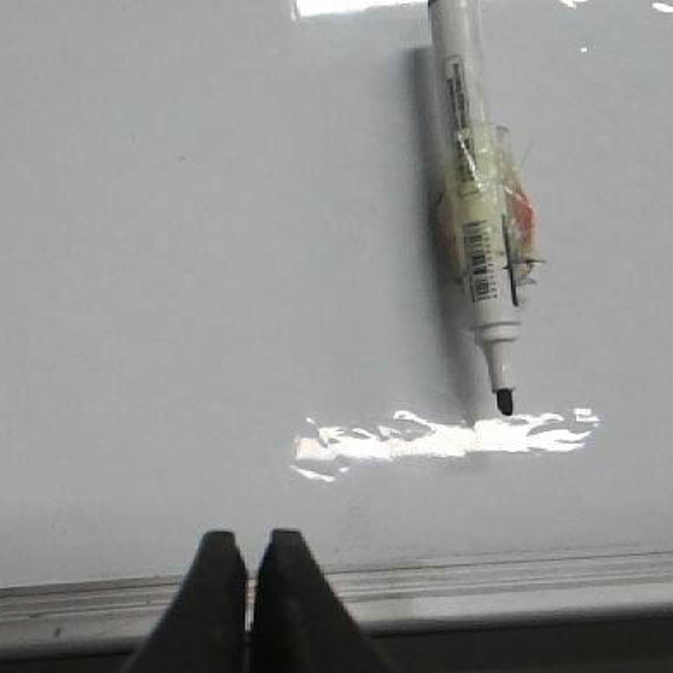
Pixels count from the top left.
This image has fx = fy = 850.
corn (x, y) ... Not in this picture
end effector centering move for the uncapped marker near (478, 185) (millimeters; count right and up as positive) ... +69, +29
